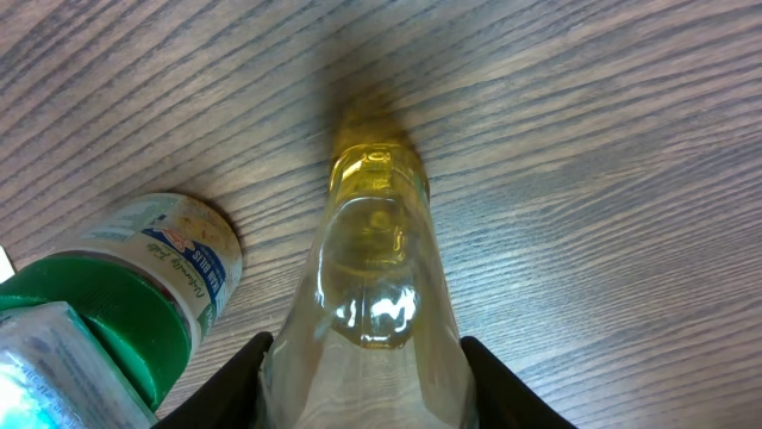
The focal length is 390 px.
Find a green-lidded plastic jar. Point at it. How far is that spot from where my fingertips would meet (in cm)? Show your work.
Where the fingertips would meet: at (376, 354), depth ≈ 9.5 cm
Green-lidded plastic jar: at (144, 274), depth ≈ 13.5 cm
Forward = object depth - fingertip depth = 13.5 - 9.5 = 4.0 cm
Right of the fingertips ≈ -8.2 cm
Down from the fingertips ≈ -1.3 cm
Distance = sqrt(forward^2 + right^2 + down^2) = sqrt(4.0^2 + (-8.2)^2 + (-1.3)^2) = 9.2 cm
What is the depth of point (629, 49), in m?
0.15
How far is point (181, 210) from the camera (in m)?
0.17
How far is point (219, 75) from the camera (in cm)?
16.5
